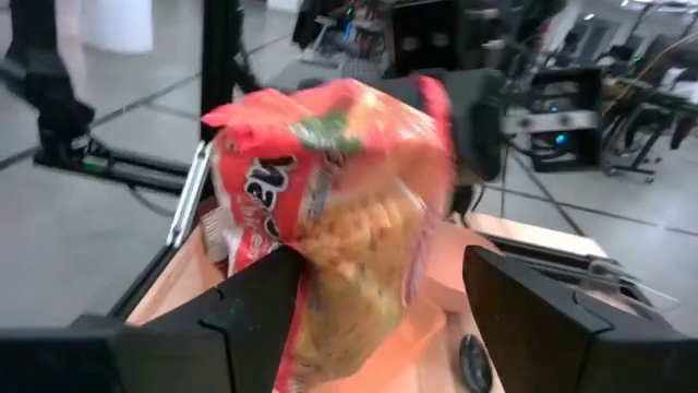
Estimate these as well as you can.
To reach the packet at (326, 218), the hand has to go left.
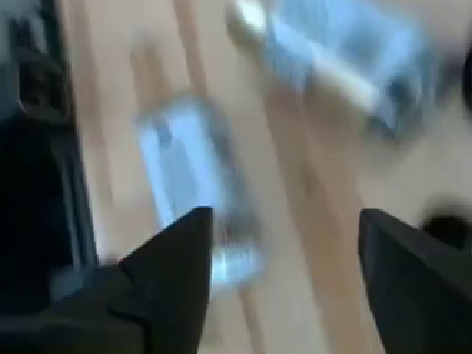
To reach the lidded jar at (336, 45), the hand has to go right.
